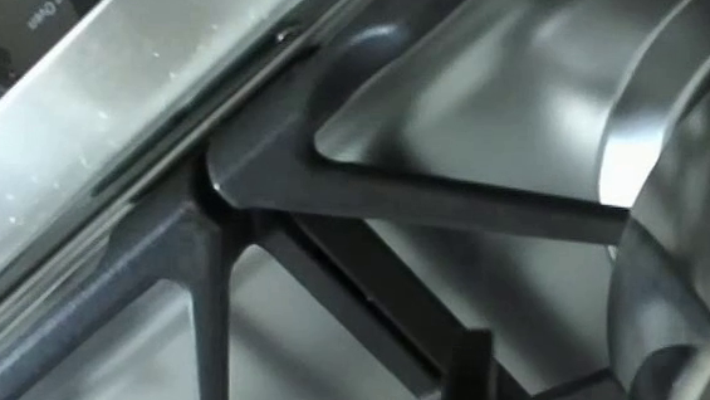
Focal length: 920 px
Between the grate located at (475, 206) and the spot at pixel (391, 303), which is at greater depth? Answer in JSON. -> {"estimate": "spot at pixel (391, 303)"}
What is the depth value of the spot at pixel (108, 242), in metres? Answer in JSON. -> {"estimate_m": 0.261}
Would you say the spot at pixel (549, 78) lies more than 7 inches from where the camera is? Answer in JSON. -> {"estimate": true}
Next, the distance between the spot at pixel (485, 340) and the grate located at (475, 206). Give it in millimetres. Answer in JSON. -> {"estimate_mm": 81}
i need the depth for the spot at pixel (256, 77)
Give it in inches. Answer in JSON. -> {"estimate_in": 9.5}
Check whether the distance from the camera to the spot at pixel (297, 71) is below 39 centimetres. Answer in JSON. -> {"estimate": true}
